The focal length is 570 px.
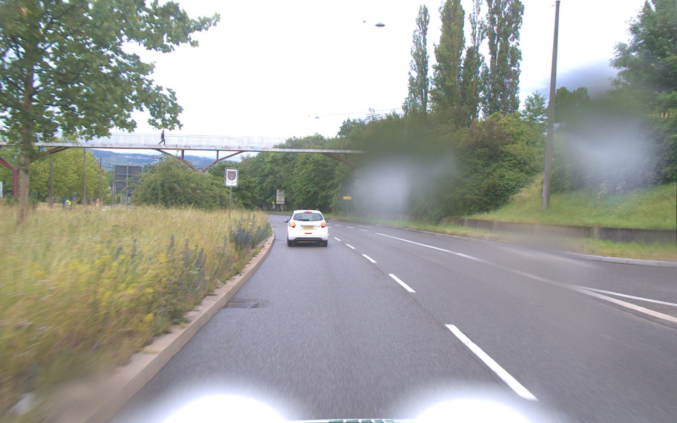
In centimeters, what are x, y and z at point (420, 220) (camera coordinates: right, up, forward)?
(629, -98, 4706)

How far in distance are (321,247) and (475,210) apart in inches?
668

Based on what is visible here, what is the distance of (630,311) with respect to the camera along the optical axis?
896cm

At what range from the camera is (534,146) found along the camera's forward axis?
4395 centimetres

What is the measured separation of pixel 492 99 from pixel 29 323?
67491 mm

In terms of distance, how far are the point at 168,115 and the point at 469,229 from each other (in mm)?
22601

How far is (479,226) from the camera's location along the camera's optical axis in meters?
34.0

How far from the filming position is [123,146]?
63.5 metres

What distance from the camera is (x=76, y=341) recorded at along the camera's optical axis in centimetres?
488

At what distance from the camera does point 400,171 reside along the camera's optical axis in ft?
185

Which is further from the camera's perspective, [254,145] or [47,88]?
[254,145]

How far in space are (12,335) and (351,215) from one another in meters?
70.1

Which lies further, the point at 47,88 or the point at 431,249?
the point at 431,249

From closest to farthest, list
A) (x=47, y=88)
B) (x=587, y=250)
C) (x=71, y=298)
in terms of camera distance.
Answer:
(x=71, y=298) → (x=47, y=88) → (x=587, y=250)

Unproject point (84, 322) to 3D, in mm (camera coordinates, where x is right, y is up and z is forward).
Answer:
(-2325, -977, 5109)

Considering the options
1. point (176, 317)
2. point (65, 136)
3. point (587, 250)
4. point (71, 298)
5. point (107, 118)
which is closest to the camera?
point (71, 298)

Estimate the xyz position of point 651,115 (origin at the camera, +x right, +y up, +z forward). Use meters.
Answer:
(14.39, 4.12, 26.65)

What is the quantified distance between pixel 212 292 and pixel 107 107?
511 centimetres

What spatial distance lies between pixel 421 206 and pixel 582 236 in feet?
77.6

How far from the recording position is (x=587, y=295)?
34.2 ft

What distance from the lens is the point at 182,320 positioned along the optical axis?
22.8 feet

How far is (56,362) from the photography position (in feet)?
14.5
